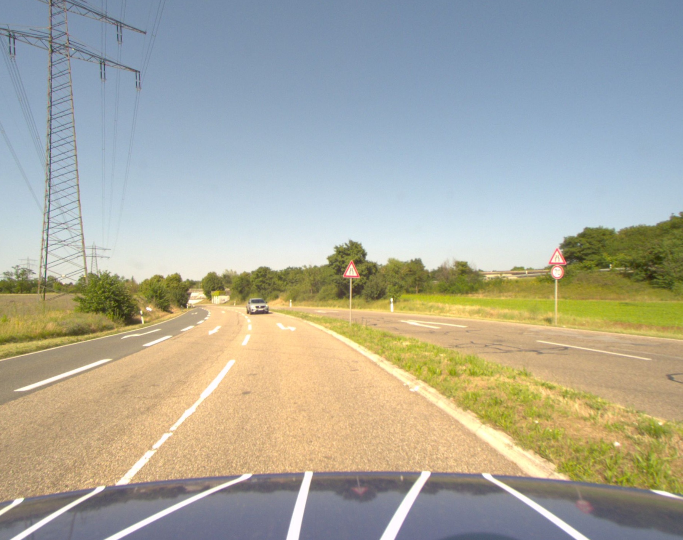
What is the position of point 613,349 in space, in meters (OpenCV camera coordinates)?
(7.08, 2.13, 9.72)

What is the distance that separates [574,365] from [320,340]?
763 centimetres

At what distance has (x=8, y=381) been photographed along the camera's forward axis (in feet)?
22.5

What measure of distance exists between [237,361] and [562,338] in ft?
33.9

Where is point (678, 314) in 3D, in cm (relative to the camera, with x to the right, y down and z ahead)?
(2081, 289, 2364)

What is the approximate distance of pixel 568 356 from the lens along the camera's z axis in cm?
881

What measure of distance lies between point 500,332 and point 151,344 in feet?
44.7

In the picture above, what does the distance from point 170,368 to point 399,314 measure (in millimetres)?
20714

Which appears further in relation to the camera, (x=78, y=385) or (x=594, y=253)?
(x=594, y=253)

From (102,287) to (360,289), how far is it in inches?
1250

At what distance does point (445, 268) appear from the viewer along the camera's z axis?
70417 millimetres

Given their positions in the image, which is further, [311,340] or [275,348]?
[311,340]

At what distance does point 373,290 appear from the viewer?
41894 millimetres

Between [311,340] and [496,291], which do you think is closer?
[311,340]

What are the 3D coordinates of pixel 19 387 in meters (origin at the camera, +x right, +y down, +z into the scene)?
(-6.65, 2.40, 6.35)

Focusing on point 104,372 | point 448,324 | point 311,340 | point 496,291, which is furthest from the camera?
point 496,291

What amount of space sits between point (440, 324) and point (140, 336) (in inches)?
584

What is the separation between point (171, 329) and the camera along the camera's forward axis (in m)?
19.6

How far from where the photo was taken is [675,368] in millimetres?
7346

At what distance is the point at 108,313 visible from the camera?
23.7 meters

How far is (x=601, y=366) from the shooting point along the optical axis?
7.68 metres

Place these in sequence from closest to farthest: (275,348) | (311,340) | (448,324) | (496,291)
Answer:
(275,348) < (311,340) < (448,324) < (496,291)

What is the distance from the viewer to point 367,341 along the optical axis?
1085 cm
